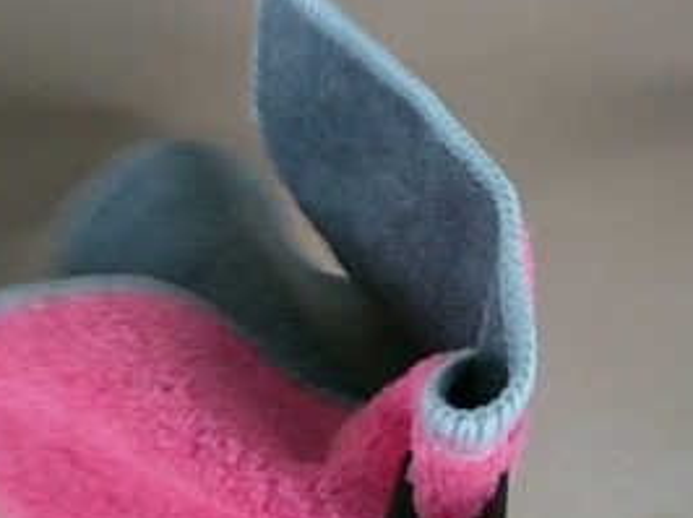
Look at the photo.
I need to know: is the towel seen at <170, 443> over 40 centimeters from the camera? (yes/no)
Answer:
no
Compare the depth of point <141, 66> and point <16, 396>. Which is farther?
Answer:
point <141, 66>
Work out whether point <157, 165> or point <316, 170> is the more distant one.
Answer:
point <157, 165>
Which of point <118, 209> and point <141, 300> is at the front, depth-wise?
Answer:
point <141, 300>
